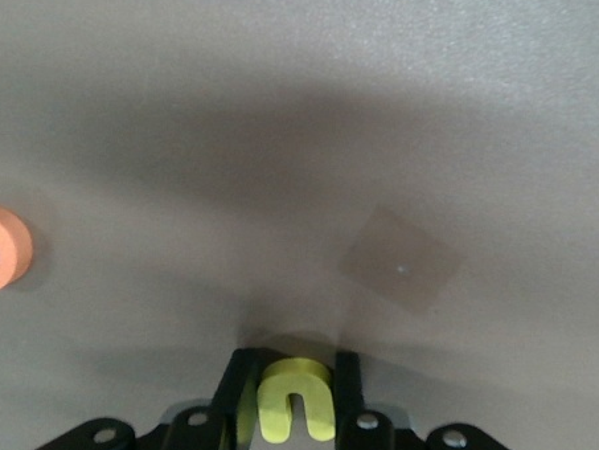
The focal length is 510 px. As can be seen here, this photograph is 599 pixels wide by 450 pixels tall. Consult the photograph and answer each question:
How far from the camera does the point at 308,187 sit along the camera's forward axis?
145mm

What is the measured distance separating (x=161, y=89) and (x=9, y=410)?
0.391 feet

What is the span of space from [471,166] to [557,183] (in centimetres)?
2.4

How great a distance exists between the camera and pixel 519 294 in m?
0.15

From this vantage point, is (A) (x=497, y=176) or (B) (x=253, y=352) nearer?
(A) (x=497, y=176)

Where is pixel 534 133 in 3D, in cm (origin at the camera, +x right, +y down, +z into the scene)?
(6.4, -2.5, 13.3)

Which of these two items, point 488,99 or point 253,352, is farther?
point 253,352

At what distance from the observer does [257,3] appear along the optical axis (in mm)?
132

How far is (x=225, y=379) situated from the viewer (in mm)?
142

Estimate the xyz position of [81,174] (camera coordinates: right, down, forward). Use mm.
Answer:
(-63, -15, 151)

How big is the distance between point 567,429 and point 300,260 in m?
0.10

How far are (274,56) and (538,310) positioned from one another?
4.13 inches

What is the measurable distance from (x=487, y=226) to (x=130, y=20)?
0.11 metres

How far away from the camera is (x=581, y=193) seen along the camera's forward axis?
0.14 metres

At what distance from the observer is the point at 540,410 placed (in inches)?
6.13

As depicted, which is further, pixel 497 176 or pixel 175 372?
pixel 175 372

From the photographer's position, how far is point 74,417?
0.17 m

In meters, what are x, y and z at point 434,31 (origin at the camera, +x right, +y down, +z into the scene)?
(0.035, -0.051, 0.129)

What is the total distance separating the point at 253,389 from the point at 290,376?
0.01 metres

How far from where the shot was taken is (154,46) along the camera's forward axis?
0.455 ft

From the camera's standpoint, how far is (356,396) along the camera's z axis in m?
0.13
